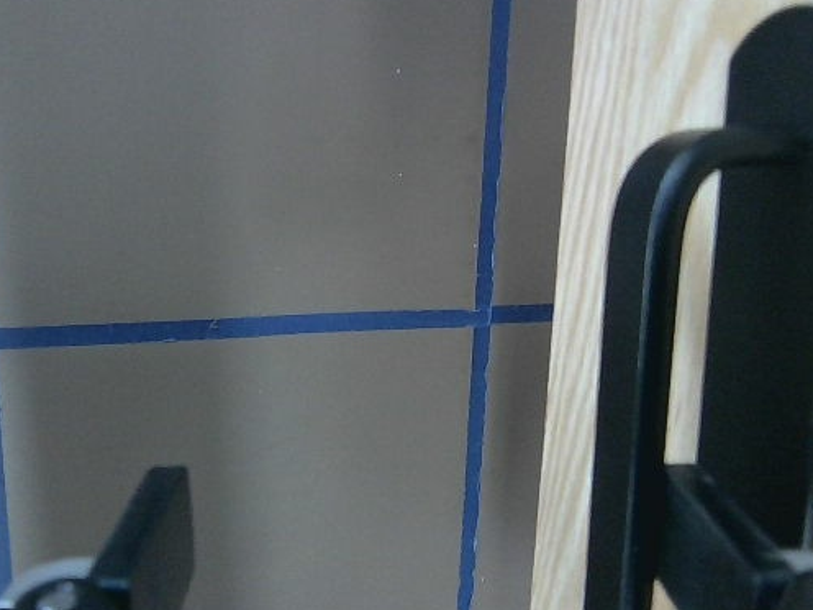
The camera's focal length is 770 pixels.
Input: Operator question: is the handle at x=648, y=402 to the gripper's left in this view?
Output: nope
